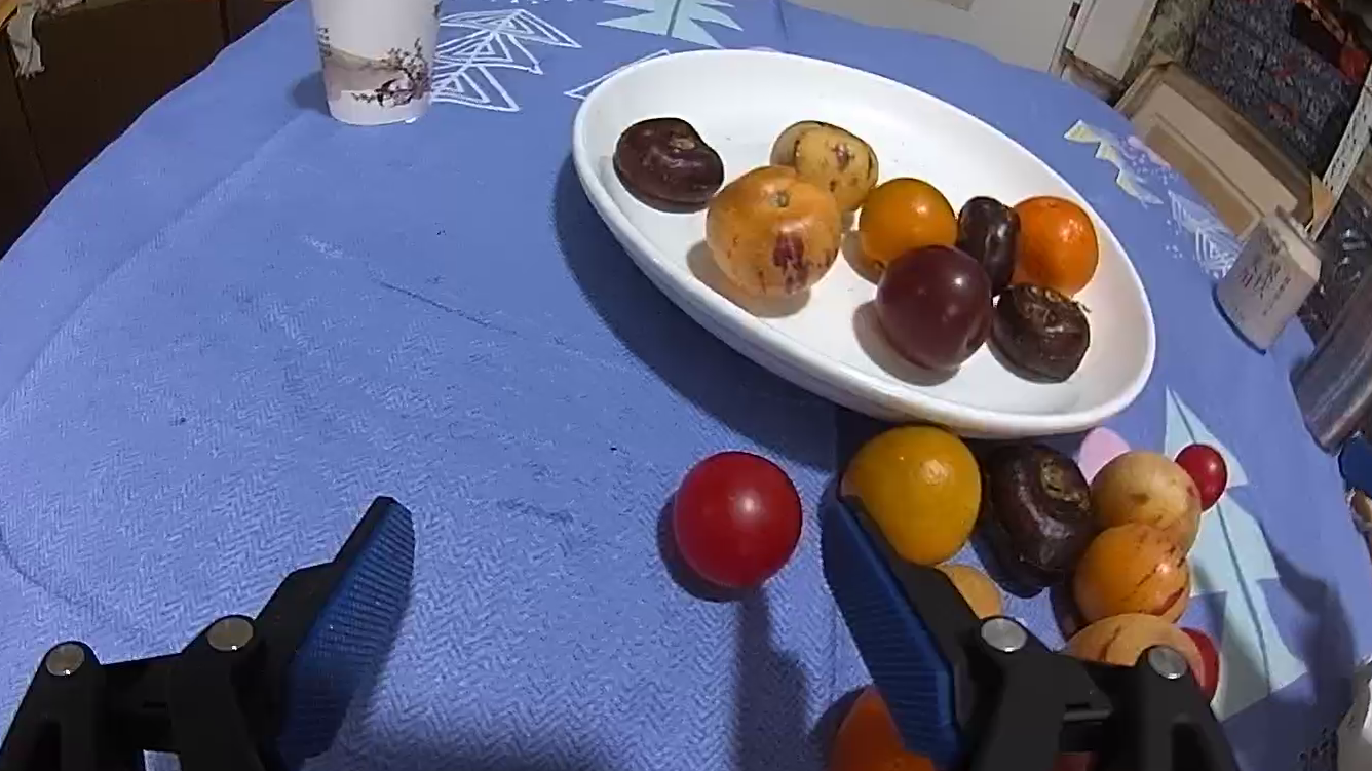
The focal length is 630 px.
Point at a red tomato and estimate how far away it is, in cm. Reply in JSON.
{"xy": [736, 517], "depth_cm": 13.1}
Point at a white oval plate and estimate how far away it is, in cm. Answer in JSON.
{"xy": [729, 84], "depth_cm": 30.4}
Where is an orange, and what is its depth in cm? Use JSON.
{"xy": [916, 492], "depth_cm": 13.5}
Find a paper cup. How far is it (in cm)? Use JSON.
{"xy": [375, 28], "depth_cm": 23.9}
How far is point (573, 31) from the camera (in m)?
0.390
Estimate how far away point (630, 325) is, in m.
0.201
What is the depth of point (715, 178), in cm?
23.6
